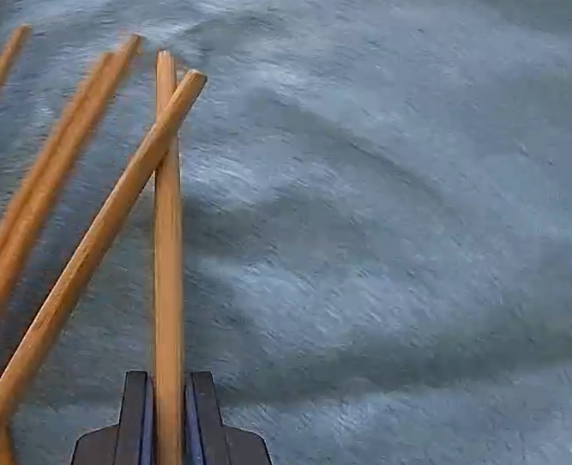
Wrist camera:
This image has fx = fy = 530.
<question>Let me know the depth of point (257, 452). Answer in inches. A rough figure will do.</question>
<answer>4 in</answer>
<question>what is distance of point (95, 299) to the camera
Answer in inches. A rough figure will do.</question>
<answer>5 in</answer>
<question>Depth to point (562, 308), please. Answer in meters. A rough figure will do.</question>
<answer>0.12 m</answer>
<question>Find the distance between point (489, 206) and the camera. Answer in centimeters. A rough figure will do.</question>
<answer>13 cm</answer>
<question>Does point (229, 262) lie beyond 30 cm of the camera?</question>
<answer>No</answer>
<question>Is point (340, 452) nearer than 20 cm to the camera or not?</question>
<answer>Yes</answer>
